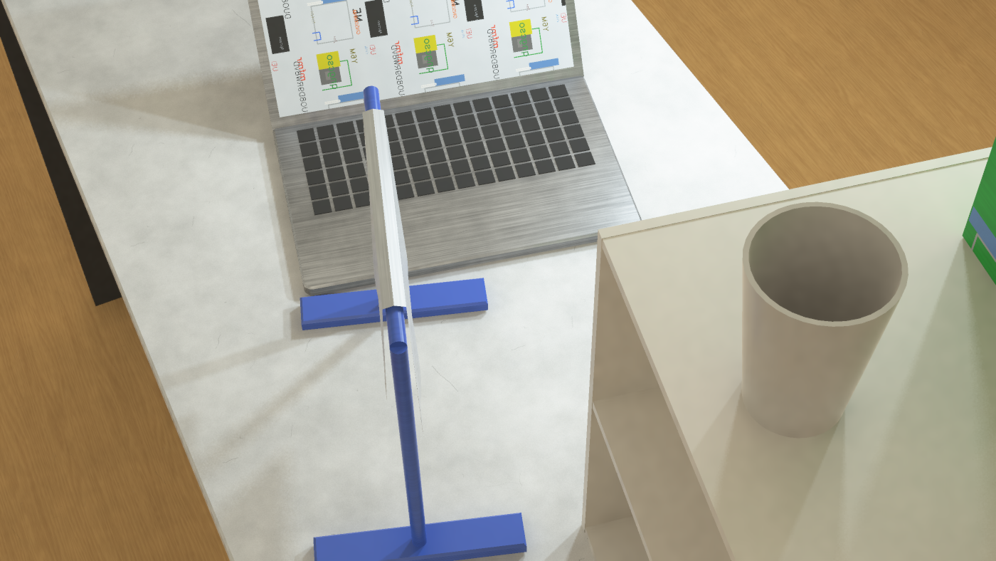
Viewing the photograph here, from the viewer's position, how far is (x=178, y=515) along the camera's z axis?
1.967 metres

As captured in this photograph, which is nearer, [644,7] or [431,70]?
[431,70]

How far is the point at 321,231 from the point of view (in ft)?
4.366

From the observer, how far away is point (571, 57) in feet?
4.758

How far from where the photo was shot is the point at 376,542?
44.38 inches

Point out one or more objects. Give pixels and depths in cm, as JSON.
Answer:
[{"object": "laptop", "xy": [453, 126], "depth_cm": 141.3}]

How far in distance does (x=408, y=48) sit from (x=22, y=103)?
1277 mm

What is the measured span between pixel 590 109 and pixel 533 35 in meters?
0.092

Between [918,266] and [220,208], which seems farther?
[220,208]

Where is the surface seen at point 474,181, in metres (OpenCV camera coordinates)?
(-0.021, -0.091, 1.368)

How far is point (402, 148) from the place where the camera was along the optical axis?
1396 mm

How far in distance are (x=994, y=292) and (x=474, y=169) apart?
0.616 metres

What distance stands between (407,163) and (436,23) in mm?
143

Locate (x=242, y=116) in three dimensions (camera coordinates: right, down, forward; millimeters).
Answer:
(-248, -159, 1444)

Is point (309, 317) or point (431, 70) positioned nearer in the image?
point (309, 317)

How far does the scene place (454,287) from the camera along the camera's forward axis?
1.286 m

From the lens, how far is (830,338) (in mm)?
706

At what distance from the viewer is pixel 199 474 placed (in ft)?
3.879
